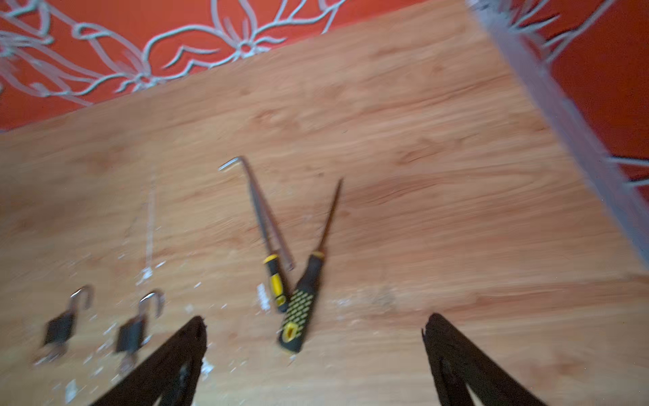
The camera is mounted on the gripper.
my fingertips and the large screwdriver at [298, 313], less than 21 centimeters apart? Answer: yes
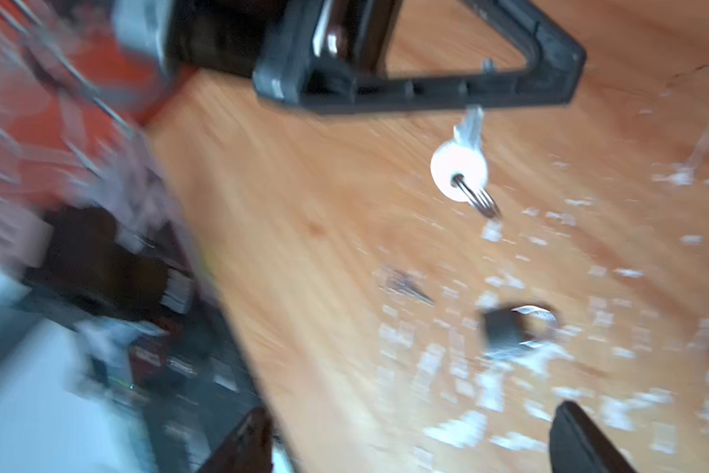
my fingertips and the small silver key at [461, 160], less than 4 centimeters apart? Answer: no
